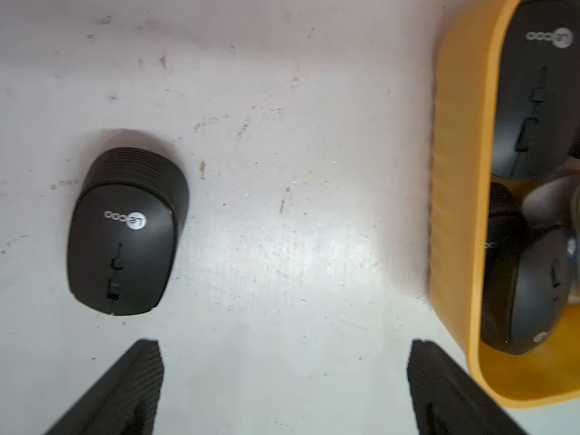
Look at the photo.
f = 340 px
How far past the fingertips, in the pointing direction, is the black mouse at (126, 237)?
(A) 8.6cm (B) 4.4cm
A
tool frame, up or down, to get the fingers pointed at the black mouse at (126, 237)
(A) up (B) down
B
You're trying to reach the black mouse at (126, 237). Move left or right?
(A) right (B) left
B
